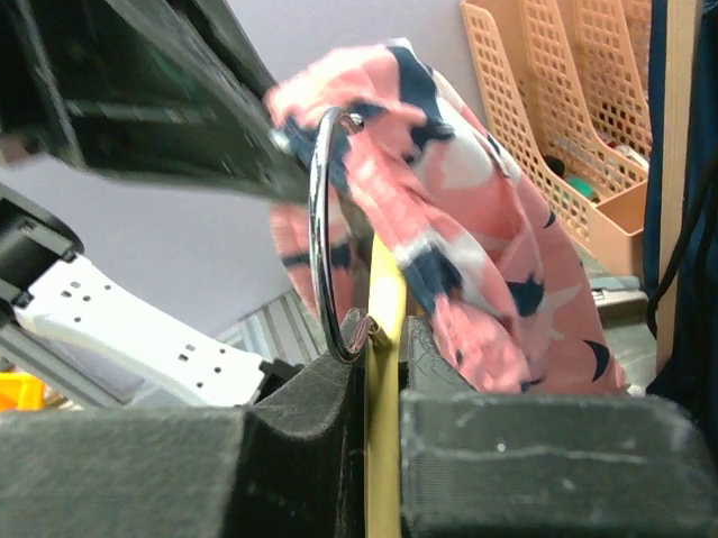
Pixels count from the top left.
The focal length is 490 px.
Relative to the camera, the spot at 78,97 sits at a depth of six inches.
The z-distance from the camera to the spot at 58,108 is six inches.
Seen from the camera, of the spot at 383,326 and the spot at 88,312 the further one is the spot at 88,312.
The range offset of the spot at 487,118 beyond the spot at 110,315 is eleven inches.
